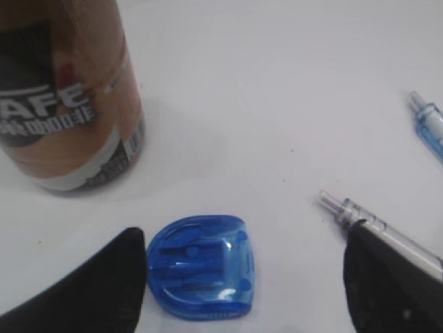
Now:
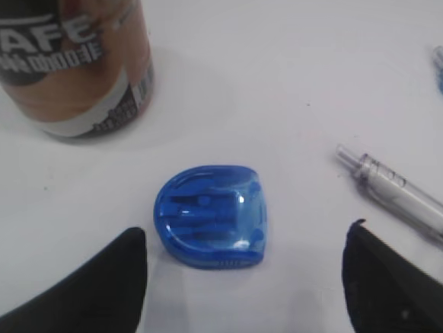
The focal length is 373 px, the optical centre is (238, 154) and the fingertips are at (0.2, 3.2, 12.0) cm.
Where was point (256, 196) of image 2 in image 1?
[243, 245]
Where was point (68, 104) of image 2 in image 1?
[62, 161]
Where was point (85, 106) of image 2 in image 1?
[79, 162]
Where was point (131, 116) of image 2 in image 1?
[123, 168]
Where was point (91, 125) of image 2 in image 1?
[85, 179]
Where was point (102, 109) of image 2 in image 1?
[95, 164]
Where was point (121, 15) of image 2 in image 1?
[112, 80]
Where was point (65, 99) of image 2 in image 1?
[59, 157]
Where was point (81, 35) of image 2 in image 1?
[75, 100]
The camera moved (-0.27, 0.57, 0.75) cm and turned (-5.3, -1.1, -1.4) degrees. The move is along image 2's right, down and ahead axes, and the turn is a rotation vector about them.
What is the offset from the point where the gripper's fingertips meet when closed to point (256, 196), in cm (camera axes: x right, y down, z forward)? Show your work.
In image 1: (243, 245)
Lens distortion: small
Corrected for the turn = (243, 245) rotated by (5.3, 1.1, 1.4) degrees = (248, 209)
Disparity in y = 209 − 196 = 13 px
Pixels from centre = 209 − 154 = 55 px
Depth = (focal length × move down − pixels from centre × move ahead) ÷ disparity = (373 × 0.57 − 55 × 0.75) ÷ 13 = (212.61 − 41.25) ÷ 13 = 171.36 ÷ 13 = 13.2 cm
Right of the camera = (x − centre x) × depth ÷ focal length = (256 − 238) × 13.2 ÷ 373 = 0.6 cm
Down from the camera = (y − centre y) × depth ÷ focal length = (196 − 154) × 13.2 ÷ 373 = 1.5 cm
Offset = (right, down, depth) − fingertips = (0.6, 1.5, 13.2) − (0.2, 3.2, 12.0) = (0.4, -1.7, 1.2) cm
Between the fingers? no
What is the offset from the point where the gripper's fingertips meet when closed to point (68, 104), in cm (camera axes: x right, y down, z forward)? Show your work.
In image 1: (62, 161)
Lens distortion: small
Corrected for the turn = (62, 161) rotated by (5.3, 1.1, 1.4) degrees = (70, 122)
Disparity in y = 122 − 104 = 18 px
Pixels from centre = 122 − 154 = -32 px
Depth = (focal length × move down − pixels from centre × move ahead) ÷ disparity = (373 × 0.57 − (-32) × 0.75) ÷ 18 = (212.61 − (-24)) ÷ 18 = 236.61 ÷ 18 = 13.1 cm
Right of the camera = (x − centre x) × depth ÷ focal length = (68 − 238) × 13.1 ÷ 373 = -6.0 cm
Down from the camera = (y − centre y) × depth ÷ focal length = (104 − 154) × 13.1 ÷ 373 = -1.8 cm
Offset = (right, down, depth) − fingertips = (-6.0, -1.8, 13.1) − (0.2, 3.2, 12.0) = (-6.2, -5.0, 1.1) cm
Between the fingers? no
